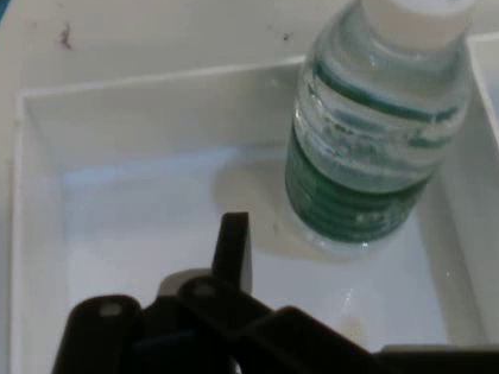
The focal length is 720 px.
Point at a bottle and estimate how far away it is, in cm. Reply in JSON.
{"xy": [376, 145], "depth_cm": 24.2}
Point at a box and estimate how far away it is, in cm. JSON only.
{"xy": [37, 215], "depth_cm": 29.4}
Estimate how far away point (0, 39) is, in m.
0.403
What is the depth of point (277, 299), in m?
0.336
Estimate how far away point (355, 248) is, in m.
0.349
